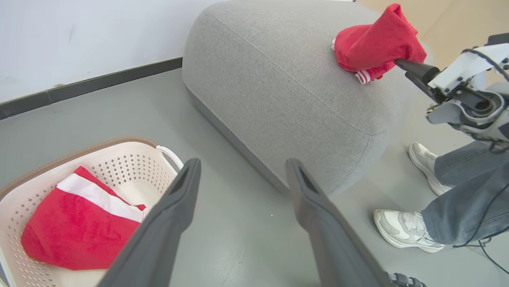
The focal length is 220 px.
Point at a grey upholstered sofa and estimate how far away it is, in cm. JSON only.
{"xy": [275, 83], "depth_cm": 45.4}
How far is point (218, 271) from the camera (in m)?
0.478
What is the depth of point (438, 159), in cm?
88.9
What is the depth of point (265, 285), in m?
0.488
